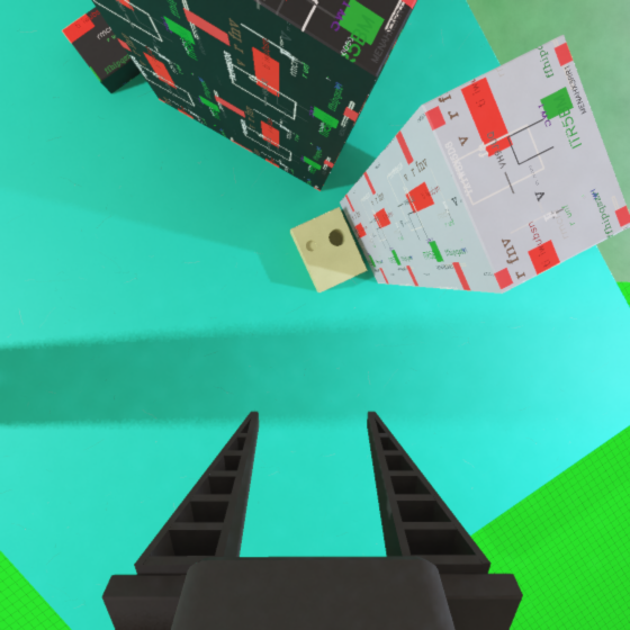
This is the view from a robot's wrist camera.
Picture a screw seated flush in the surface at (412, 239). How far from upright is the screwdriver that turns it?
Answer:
90°
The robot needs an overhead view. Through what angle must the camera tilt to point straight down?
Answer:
8°
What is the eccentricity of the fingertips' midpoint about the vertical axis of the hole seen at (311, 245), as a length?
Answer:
91 mm
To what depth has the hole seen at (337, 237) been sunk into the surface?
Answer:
22 mm
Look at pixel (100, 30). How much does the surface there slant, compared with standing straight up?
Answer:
90°
